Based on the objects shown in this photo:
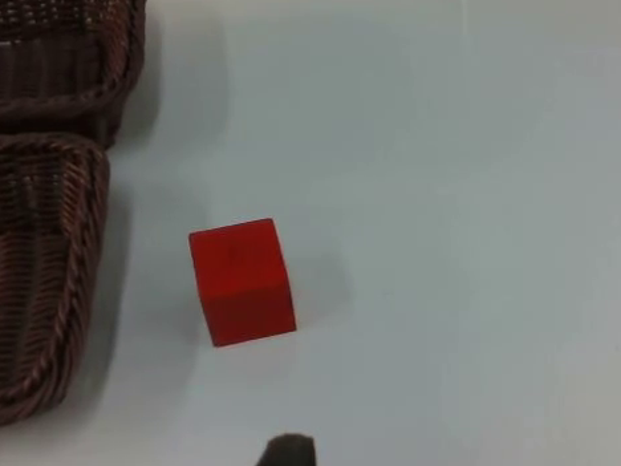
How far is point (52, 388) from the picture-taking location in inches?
15.17

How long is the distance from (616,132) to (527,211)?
105mm

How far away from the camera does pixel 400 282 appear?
19.29 inches

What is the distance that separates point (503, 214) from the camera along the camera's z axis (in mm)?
522

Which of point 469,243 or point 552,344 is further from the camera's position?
point 469,243

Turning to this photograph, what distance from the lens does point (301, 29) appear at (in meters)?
0.675

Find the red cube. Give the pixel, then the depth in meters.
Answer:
[240, 282], 0.436 meters

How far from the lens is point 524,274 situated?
1.600 feet

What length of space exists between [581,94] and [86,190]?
1.186 feet

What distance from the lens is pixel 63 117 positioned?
517 millimetres

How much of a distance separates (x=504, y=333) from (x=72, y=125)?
298 mm

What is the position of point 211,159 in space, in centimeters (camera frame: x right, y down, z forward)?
(-6.9, -5.1, 57.4)

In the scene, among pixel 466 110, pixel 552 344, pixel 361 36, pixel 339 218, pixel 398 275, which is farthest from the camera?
pixel 361 36

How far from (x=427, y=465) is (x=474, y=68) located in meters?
0.337

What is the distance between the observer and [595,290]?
1.563 feet

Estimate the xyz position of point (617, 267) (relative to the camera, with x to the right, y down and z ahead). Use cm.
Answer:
(18.8, 2.1, 48.7)

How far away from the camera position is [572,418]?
1.376ft

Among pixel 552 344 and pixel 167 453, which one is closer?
pixel 167 453
